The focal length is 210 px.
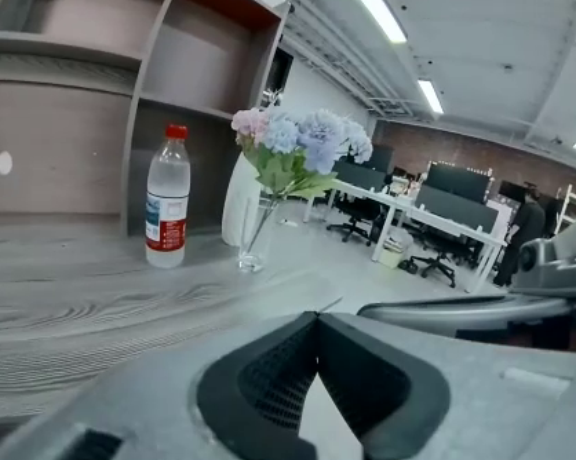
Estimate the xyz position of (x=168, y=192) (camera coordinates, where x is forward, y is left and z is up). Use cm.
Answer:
(28.3, 17.5, 5.2)

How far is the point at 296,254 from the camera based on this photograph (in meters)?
2.108

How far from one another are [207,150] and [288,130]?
1.245 ft

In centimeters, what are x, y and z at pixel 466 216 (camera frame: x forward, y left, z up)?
(149.8, -164.0, 9.0)

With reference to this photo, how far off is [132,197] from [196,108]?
268 millimetres

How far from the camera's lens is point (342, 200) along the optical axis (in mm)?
2996

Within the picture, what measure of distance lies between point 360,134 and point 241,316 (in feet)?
1.023

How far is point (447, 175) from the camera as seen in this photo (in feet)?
5.385

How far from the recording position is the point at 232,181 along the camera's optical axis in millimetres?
417

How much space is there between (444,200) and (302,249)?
1.542 m

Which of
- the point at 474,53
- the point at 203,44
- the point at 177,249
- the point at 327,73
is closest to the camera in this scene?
the point at 177,249

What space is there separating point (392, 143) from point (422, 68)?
2.361m

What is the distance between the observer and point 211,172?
1.807ft

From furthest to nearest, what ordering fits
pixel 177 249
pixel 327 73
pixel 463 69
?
pixel 327 73 > pixel 463 69 > pixel 177 249

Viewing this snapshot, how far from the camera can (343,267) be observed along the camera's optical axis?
6.654ft

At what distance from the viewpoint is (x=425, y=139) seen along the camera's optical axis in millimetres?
3941

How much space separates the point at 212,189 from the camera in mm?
569

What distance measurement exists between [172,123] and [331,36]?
3101mm

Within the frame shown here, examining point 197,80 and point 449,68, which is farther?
point 449,68

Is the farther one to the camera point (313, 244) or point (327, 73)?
point (327, 73)

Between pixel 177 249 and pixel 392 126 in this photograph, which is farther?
pixel 392 126

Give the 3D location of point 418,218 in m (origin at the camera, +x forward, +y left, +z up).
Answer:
(1.843, -1.314, 0.101)

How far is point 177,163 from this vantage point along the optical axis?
280mm
